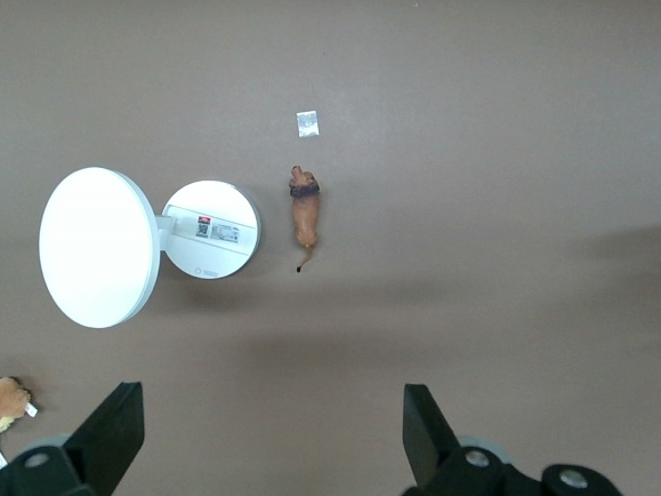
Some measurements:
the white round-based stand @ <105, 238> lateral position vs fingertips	left: 13.1 cm
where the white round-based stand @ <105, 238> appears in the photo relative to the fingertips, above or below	above
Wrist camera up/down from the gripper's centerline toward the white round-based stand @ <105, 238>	up
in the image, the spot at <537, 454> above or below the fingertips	below
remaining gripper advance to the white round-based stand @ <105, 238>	15.4 cm
